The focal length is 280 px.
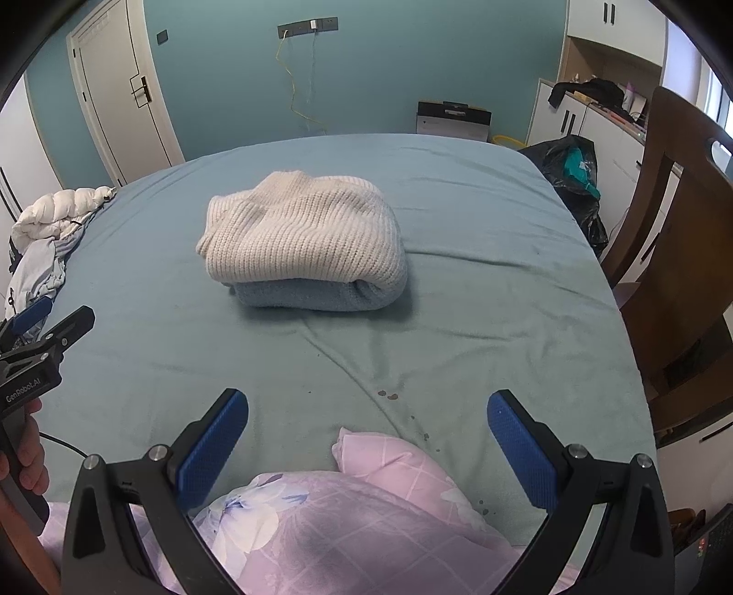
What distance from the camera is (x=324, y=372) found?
0.997 feet

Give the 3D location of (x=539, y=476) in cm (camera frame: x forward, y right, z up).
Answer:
(7.7, 6.3, -6.2)

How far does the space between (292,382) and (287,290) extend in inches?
4.15

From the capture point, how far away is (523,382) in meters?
0.293

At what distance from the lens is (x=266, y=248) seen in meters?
0.273

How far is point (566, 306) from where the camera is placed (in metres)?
0.353

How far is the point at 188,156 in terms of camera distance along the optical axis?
1.460m

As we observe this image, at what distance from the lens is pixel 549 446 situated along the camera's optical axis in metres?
0.079

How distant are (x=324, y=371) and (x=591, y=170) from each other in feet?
4.761

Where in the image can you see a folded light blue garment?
(303, 295)

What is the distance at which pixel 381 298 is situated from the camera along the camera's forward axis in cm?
31.5

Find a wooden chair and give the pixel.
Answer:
(678,256)

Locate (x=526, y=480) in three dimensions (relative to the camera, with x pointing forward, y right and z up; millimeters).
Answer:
(85, 63, -68)

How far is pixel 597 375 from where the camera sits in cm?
29.0
